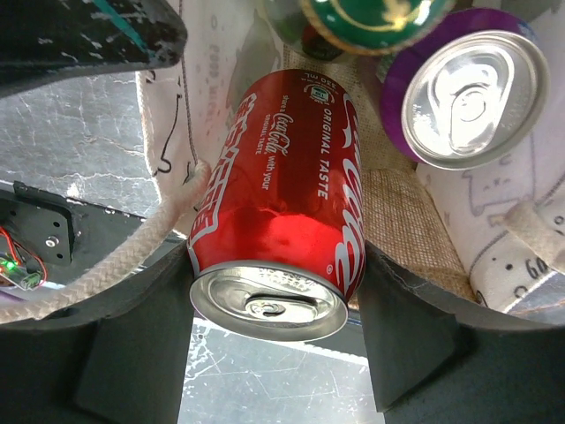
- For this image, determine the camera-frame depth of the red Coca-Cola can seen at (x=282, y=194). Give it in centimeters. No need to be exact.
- 11 cm
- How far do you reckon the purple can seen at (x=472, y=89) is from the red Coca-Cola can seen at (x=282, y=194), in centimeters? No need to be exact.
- 9 cm
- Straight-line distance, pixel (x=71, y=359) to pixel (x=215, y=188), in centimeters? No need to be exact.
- 7 cm
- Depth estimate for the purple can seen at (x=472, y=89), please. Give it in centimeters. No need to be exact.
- 13 cm
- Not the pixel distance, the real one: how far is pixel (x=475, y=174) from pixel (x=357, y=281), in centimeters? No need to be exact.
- 11 cm
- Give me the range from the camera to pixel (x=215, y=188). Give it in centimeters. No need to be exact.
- 12 cm
